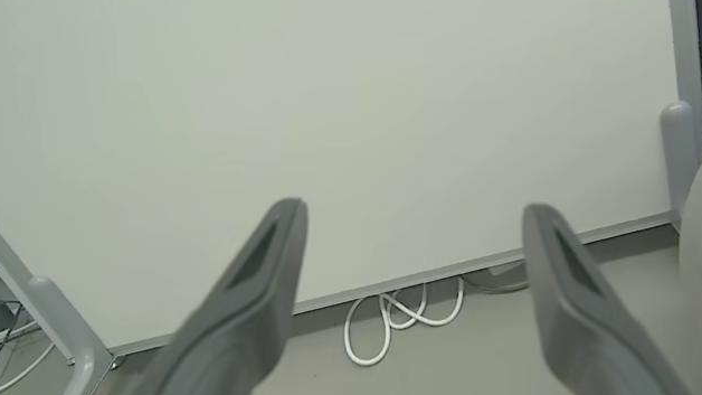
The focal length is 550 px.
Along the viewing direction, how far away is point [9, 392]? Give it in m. Approximately 1.128 m.
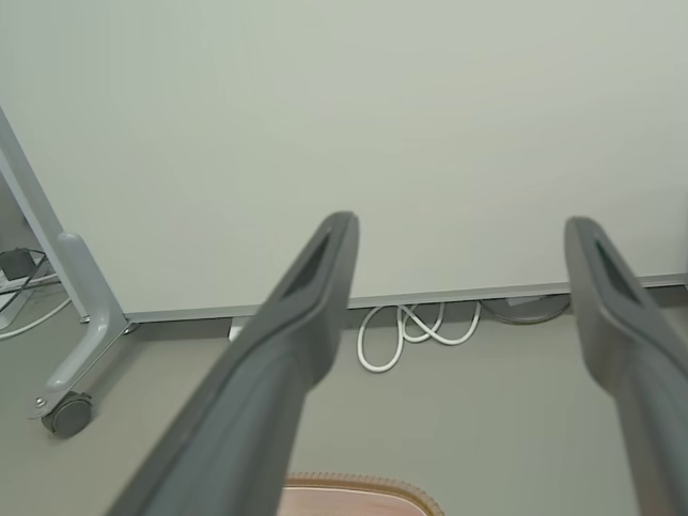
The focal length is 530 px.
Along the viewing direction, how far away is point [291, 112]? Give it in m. Approximately 0.706 m.
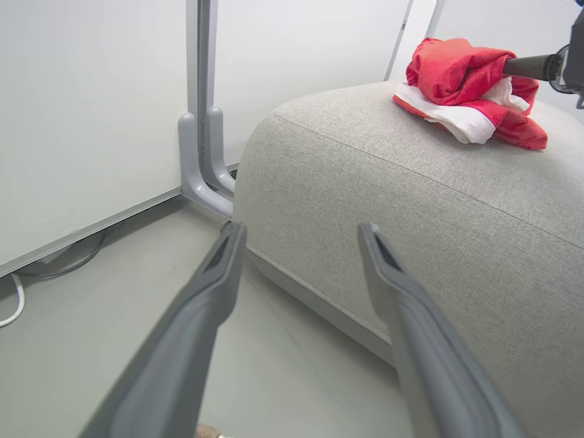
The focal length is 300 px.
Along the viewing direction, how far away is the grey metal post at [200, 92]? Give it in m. Approximately 0.615 m.
